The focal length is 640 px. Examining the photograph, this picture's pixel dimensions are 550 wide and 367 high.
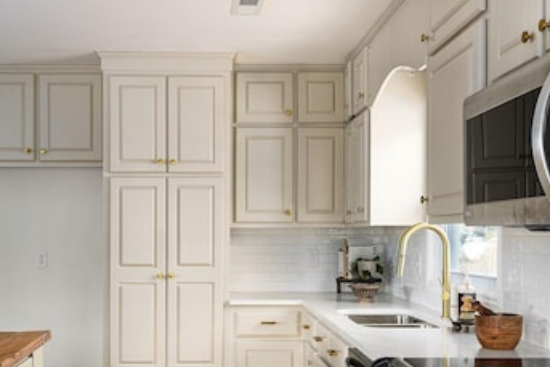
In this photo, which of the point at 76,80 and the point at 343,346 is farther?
the point at 76,80

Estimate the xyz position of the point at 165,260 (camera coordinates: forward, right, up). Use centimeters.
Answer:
(381, -66, -47)

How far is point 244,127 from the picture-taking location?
414cm

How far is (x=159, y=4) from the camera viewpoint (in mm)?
3109

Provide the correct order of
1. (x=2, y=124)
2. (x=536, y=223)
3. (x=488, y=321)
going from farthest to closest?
1. (x=2, y=124)
2. (x=488, y=321)
3. (x=536, y=223)

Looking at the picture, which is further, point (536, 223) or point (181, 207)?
point (181, 207)

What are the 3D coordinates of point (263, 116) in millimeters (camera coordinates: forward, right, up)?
(4166, -78, 426)

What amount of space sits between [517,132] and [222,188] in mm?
2444

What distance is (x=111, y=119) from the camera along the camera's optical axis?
3.85m

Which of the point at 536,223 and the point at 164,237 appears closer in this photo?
the point at 536,223

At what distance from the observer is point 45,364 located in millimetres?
4246

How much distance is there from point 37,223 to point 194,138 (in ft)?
4.47

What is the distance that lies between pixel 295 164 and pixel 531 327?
82.3 inches

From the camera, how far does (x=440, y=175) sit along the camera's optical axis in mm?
2396

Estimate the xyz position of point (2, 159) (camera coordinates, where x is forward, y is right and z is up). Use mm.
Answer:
(4009, -1749, 155)

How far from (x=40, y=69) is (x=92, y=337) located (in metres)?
1.83

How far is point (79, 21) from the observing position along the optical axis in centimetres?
330

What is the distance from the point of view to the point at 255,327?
151 inches

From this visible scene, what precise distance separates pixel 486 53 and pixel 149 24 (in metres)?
1.93

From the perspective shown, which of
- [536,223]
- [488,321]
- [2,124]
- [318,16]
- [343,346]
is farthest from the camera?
[2,124]

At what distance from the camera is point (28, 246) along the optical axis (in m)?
4.32

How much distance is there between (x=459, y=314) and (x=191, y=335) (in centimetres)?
173

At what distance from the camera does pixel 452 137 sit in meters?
2.26
